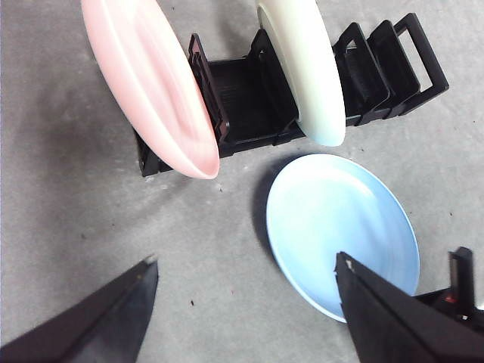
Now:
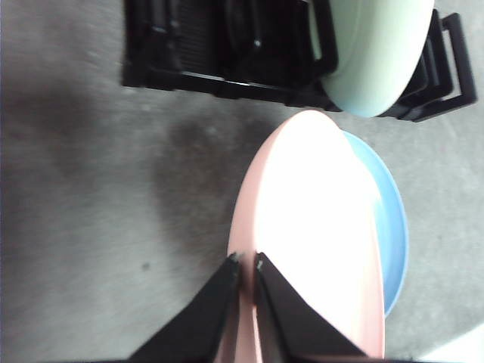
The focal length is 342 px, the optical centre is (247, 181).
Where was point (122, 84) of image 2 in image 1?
[143, 175]
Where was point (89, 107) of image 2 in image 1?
[125, 200]
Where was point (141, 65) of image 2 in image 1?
[151, 164]
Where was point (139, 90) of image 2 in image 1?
[156, 175]
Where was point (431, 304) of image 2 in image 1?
hidden
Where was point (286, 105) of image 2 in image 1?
[274, 145]
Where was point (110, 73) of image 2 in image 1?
[133, 171]
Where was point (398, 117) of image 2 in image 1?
[382, 118]
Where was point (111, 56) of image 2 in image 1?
[131, 158]
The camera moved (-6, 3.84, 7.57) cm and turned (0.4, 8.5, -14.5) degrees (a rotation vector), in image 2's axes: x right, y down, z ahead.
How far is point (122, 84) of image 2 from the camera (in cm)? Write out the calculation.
Same point in image 1: (143, 175)
Lens distortion: small
Without the rotation = (143, 175) rotated by (-0.4, -8.5, 14.5) degrees = (90, 143)
Parallax in y = 143 - 84 = 59 px
Pixels from centre = 143 - 181 = -38 px
Depth = (focal length × move down - pixels from centre × move ahead) / parallax = (342 × 3.84 - (-38) × 7.57) / 59 = (1313.28 - (-287.66)) / 59 = 1600.94 / 59 = 27.1 cm
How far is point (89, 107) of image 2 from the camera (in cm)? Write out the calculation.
Same point in image 1: (125, 200)
Lens distortion: small
Without the rotation = (125, 200) rotated by (-0.4, -8.5, 14.5) degrees = (63, 164)
Parallax in y = 164 - 107 = 57 px
Pixels from centre = 164 - 181 = -17 px
Depth = (focal length × move down - pixels from centre × move ahead) / parallax = (342 × 3.84 - (-17) × 7.57) / 57 = (1313.28 - (-128.69)) / 57 = 1441.97 / 57 = 25.3 cm
